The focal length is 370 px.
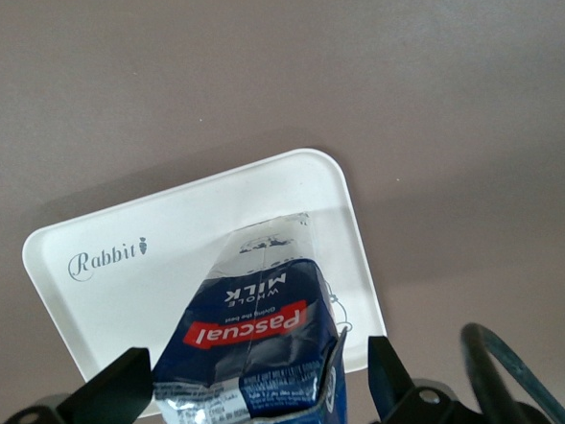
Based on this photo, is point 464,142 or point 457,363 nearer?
point 464,142

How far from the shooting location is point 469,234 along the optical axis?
1.077ft

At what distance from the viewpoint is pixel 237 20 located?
0.288 m

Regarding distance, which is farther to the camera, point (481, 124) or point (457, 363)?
point (457, 363)

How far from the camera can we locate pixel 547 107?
0.966ft

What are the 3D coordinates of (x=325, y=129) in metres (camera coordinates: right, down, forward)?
(0.036, -0.068, 0.308)

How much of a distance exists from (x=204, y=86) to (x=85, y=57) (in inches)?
3.92

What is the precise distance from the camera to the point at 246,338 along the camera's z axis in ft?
0.502

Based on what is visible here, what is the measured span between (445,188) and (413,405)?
0.822ft

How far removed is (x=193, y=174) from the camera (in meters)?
0.324

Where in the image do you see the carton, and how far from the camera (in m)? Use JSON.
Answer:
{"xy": [252, 330], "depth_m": 0.158}

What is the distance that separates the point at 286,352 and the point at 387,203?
0.218 meters

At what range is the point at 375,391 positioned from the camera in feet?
0.452

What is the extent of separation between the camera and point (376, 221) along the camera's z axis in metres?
0.330

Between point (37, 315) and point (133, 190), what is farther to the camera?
point (37, 315)

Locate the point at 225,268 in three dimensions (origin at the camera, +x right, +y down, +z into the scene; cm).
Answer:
(-3.7, 3.7, 24.3)

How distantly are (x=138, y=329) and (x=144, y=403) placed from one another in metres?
0.237

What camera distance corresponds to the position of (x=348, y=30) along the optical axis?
11.28 inches

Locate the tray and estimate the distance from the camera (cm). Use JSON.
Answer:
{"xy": [119, 235], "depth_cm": 33.5}
